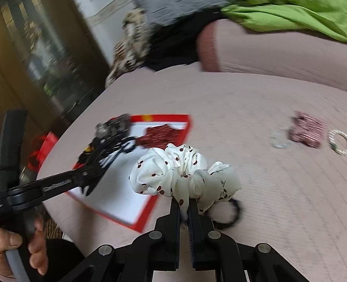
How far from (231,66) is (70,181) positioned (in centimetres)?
62.4

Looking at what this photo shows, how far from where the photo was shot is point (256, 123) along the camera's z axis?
32.2 cm

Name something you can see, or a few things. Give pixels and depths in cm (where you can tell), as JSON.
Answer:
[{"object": "pink patterned scrunchie", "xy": [307, 132], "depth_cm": 23.0}, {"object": "white cherry-print scrunchie", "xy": [183, 171], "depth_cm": 12.8}, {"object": "pale ring tie", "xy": [341, 142]}]

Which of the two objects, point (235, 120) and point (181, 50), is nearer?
point (235, 120)

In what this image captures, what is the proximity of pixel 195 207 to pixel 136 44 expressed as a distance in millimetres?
896

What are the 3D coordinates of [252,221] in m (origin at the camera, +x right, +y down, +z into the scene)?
(0.112, 0.112, 0.188)

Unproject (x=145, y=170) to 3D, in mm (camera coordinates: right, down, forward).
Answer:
(-23, 23, 128)

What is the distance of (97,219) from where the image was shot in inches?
10.60

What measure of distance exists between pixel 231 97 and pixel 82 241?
50.5 cm

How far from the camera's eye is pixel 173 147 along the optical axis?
14.5 cm

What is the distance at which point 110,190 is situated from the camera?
1.003ft

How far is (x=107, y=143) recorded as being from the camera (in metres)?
0.238

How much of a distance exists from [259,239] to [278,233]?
3.0 cm

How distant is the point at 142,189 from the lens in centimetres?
12.4

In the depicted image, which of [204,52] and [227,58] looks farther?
[204,52]

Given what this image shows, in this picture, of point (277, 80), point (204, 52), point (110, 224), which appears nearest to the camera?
point (110, 224)

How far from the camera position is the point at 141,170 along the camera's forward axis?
0.422 feet

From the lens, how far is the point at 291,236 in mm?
148
